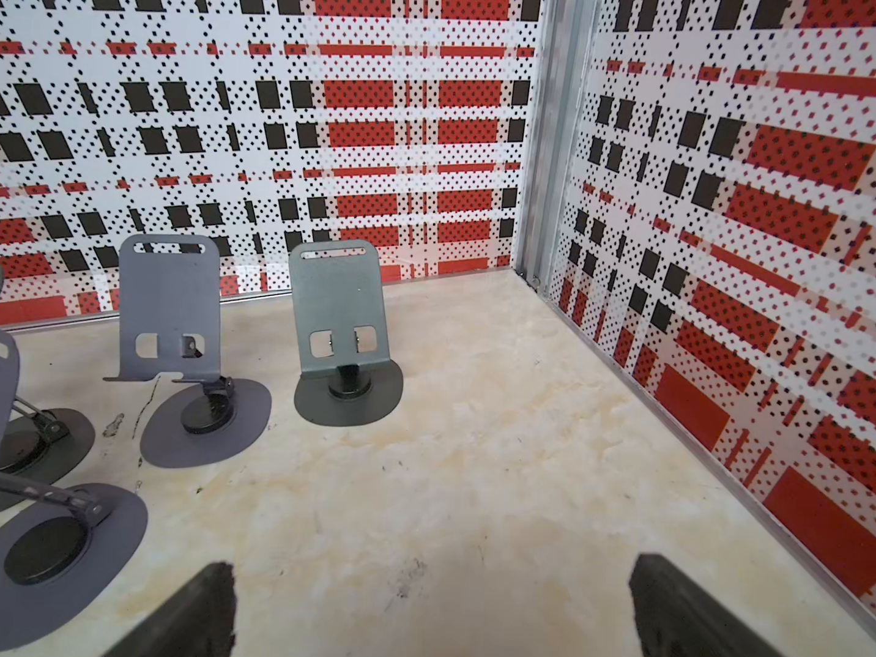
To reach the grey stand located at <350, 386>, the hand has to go left.
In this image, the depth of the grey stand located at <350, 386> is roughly 31.5 centimetres.
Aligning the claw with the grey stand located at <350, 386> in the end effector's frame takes 6.0 centimetres left and 7.2 centimetres down.
